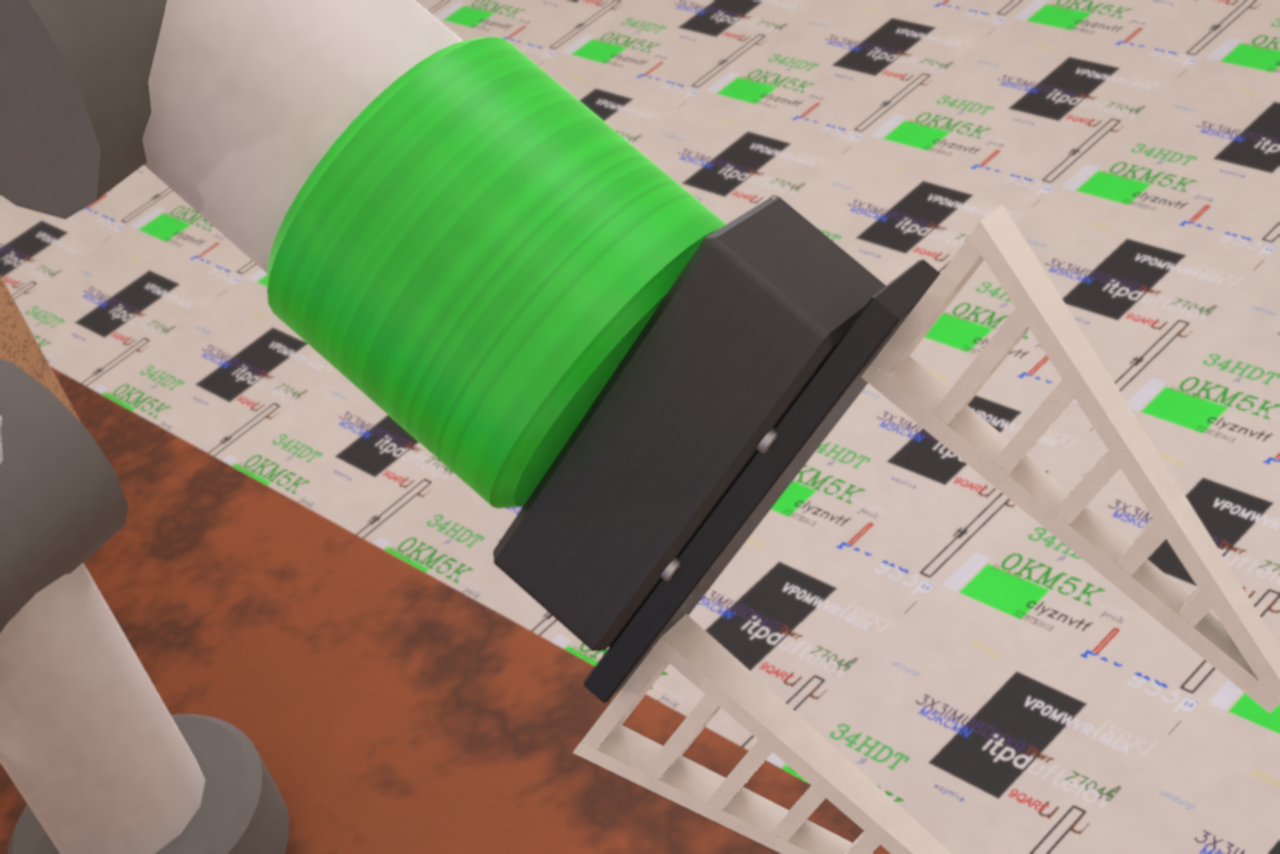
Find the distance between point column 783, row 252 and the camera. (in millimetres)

367

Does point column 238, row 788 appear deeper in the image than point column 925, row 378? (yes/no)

yes

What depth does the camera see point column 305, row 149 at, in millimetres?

376

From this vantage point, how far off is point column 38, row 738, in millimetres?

712

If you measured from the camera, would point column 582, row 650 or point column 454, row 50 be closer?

point column 454, row 50

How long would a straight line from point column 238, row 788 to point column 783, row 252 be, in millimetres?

462

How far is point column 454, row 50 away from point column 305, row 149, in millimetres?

31

